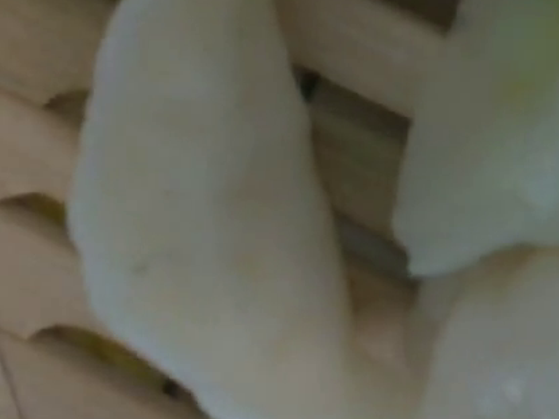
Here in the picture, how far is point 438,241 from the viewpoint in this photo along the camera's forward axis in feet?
0.389

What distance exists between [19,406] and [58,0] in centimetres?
5.1

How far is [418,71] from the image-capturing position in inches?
5.03

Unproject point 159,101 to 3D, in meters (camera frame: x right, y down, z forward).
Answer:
(-0.012, -0.011, 0.123)

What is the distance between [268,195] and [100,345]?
0.041 metres

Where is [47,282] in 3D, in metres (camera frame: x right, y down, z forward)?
(-0.028, 0.009, 0.154)

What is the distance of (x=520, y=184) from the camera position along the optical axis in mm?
111

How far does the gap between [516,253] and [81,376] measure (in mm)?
63

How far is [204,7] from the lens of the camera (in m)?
0.124

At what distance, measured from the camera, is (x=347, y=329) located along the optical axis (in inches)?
5.22

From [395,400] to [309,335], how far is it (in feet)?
0.040

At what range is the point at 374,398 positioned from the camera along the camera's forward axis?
5.12 inches

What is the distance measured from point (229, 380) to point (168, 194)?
0.020 metres

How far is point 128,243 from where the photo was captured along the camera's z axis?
0.406 feet

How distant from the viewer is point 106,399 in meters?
0.155

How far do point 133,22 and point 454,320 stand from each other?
44mm

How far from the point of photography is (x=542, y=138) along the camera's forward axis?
0.360ft

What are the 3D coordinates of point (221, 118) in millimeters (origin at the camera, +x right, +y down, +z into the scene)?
(-6, -9, 124)
